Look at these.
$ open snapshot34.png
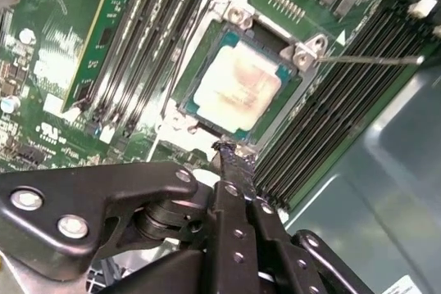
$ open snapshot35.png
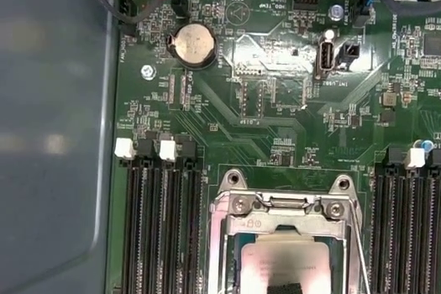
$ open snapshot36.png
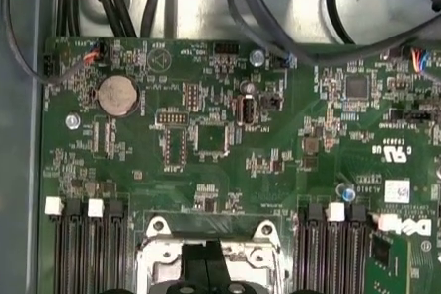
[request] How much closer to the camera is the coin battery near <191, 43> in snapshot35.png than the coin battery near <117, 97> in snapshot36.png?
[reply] 3.3 centimetres.
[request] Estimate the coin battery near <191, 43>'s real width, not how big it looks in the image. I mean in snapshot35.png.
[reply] 2.3 centimetres.
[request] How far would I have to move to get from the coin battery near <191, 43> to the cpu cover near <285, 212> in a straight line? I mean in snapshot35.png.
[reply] 9.5 centimetres.
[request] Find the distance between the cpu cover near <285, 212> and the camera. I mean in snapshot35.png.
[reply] 16.3 centimetres.
